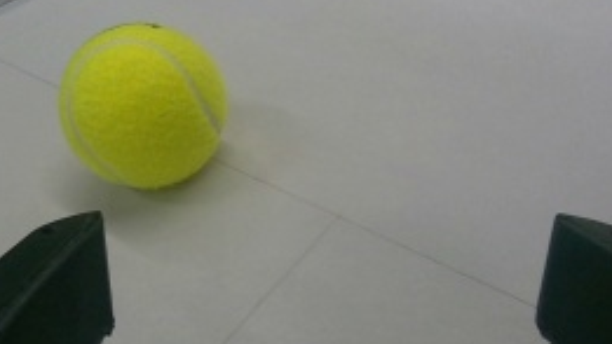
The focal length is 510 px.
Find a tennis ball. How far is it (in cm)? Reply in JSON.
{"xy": [144, 108], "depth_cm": 18.0}
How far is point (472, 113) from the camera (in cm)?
23.4
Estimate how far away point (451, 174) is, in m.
0.209
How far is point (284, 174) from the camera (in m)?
0.221
